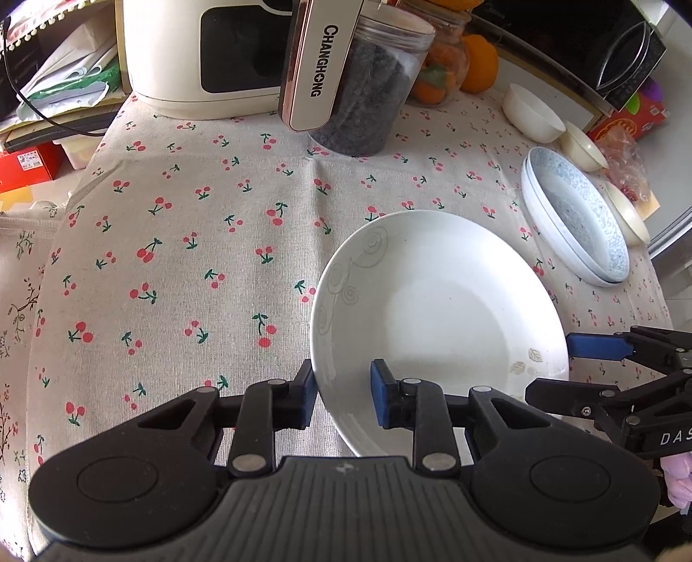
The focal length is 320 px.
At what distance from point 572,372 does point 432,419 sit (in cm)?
21.6

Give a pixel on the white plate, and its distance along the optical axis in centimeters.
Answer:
[437,316], 19.4 centimeters

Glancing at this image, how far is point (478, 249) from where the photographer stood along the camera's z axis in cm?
20.3

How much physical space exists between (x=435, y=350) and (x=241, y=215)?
0.149m

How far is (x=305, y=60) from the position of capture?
155 millimetres

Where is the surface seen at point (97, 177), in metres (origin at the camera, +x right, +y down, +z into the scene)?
(-0.189, -0.089, 0.181)

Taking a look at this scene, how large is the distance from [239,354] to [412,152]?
22.8 centimetres

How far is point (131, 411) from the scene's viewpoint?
13.2 centimetres

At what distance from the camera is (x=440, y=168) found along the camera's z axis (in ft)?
0.892

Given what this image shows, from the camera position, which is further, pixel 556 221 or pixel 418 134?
pixel 418 134

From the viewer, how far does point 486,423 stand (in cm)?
7.4

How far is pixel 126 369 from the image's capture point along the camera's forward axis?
0.140 m

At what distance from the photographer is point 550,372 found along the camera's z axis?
0.574ft

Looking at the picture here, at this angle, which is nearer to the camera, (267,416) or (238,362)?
(267,416)

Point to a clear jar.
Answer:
(372, 87)

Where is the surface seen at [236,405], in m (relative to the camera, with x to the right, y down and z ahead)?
(-0.033, 0.035, 0.092)

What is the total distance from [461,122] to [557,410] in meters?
0.323

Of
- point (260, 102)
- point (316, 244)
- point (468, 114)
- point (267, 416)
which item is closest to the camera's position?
point (267, 416)

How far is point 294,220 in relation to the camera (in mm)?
205
